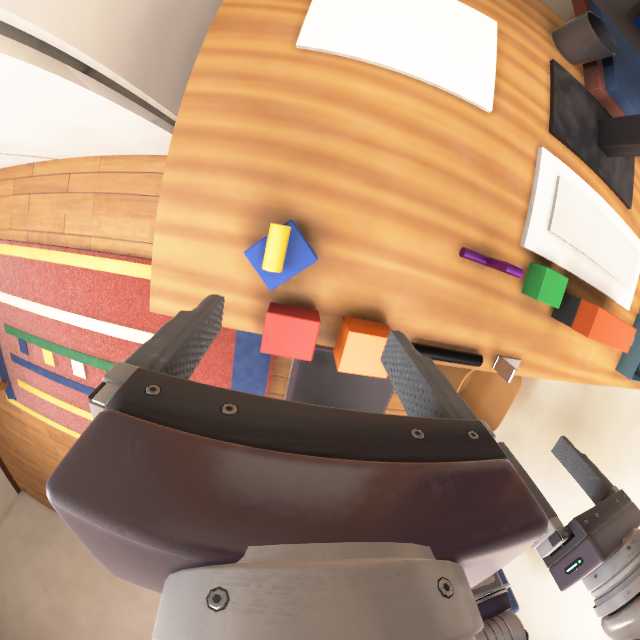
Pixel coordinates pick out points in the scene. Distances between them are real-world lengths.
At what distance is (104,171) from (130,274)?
0.504 m

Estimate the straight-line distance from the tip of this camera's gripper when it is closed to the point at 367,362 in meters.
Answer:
0.151

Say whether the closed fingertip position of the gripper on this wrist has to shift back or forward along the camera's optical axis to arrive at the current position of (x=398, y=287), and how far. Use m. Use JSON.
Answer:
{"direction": "forward", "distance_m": 0.155}

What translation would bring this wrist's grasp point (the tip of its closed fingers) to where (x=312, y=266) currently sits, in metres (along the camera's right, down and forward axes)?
(0.001, -0.068, 0.140)

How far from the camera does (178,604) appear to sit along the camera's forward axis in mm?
23

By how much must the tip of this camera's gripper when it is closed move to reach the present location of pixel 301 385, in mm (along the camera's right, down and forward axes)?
(-58, 231, 826)

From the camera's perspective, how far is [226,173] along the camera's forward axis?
0.280m

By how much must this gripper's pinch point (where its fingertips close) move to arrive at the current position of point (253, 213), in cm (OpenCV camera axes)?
(-6.6, -12.6, 11.4)

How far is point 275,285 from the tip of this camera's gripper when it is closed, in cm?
11.8

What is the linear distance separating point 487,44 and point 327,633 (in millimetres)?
519

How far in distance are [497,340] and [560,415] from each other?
1185 mm

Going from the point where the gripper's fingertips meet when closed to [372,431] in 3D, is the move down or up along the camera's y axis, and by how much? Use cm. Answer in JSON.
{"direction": "down", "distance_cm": 2.3}

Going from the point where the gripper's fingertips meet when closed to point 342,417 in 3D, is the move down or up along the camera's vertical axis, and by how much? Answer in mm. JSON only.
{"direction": "down", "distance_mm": 20}

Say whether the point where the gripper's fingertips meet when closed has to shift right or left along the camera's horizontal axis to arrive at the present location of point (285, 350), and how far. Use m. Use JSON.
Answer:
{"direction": "left", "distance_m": 0.029}

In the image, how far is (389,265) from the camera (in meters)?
0.330

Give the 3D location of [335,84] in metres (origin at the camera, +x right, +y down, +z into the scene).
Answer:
(0.018, -0.272, 0.249)

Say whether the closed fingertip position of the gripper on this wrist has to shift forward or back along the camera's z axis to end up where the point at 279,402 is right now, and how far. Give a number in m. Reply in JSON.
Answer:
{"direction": "back", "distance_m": 0.113}

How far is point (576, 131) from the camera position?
252 mm

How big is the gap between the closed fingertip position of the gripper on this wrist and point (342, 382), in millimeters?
866

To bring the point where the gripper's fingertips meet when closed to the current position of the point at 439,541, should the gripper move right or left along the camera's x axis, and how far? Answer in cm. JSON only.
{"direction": "right", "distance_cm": 3.2}
